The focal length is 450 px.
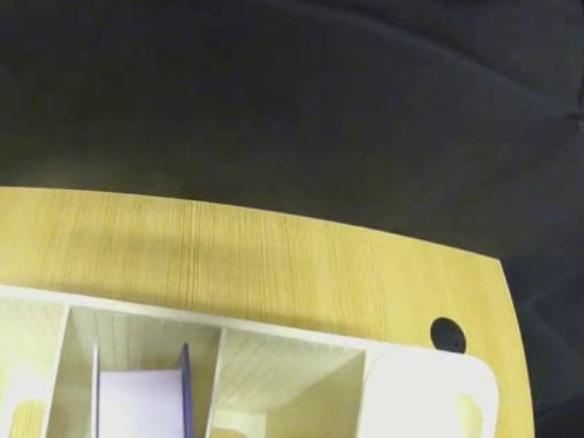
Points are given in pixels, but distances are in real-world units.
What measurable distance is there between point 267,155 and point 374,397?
0.839 feet

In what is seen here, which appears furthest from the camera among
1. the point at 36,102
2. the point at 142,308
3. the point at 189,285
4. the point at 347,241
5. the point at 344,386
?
the point at 347,241

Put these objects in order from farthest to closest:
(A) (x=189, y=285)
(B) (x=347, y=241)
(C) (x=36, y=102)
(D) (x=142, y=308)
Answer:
(B) (x=347, y=241), (A) (x=189, y=285), (C) (x=36, y=102), (D) (x=142, y=308)

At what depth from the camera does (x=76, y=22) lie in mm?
242

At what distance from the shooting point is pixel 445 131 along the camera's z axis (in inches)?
13.98

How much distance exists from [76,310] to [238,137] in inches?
8.96

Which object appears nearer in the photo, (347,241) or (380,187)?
(380,187)

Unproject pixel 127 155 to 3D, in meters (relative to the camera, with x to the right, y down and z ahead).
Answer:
(-0.147, -0.072, 0.400)

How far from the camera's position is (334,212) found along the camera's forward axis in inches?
20.05

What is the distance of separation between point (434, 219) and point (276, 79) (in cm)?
28.2

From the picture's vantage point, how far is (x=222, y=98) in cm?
33.1

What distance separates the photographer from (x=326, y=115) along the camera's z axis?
0.351m

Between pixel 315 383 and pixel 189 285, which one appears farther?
pixel 189 285

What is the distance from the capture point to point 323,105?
0.340m

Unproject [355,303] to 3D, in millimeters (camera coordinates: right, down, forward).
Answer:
(71, 98, 477)

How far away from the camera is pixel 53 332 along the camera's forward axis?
0.736 feet

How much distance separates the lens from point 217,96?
1.077ft

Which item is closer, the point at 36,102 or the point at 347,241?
the point at 36,102

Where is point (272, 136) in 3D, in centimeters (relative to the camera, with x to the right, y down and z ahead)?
(-1.2, -8.0, 37.8)

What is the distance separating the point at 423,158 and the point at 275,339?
251mm

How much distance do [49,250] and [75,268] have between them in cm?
3.8

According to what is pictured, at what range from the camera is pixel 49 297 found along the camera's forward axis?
0.649ft

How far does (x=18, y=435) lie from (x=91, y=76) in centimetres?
33.5
